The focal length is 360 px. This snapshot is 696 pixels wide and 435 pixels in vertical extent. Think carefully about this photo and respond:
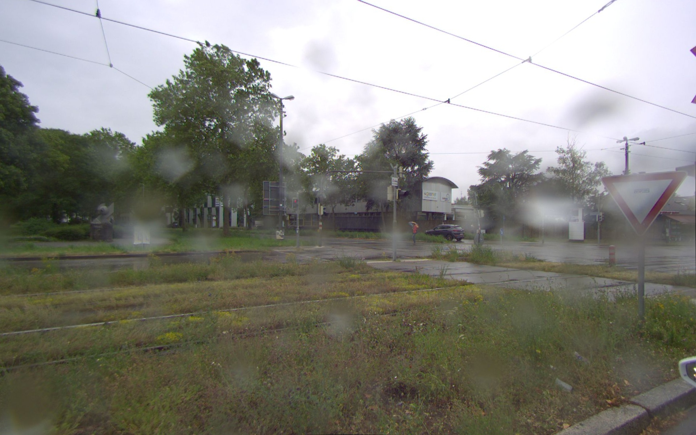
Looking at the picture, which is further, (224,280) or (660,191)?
(224,280)

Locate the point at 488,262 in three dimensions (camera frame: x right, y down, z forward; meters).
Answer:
(5.24, 1.55, 13.53)

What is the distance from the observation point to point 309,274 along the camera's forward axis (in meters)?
9.73

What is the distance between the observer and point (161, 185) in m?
34.5

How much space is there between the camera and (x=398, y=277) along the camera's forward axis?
357 inches

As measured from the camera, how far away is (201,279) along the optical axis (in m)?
8.48

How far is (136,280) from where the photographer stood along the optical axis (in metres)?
8.47

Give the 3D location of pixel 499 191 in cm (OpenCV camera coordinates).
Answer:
(2050, -372, 4922)

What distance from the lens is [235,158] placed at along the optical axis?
36.6 metres

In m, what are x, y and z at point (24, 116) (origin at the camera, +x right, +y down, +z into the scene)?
(-20.65, -6.28, 22.56)

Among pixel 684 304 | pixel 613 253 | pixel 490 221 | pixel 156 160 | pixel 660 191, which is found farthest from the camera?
pixel 490 221

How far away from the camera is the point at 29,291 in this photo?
22.7 feet

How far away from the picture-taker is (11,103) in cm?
2179

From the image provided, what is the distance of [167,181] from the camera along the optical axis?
31.5m

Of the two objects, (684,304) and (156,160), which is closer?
(684,304)

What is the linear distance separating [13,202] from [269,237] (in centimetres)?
3540

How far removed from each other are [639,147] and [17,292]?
44.2 ft

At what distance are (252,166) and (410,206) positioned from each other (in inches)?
1176

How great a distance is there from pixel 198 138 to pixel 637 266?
35.8 m

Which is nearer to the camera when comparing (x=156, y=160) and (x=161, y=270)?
(x=161, y=270)

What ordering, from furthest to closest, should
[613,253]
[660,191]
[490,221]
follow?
[490,221] > [613,253] > [660,191]

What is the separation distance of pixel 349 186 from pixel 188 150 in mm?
29495

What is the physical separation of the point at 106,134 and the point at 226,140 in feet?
143
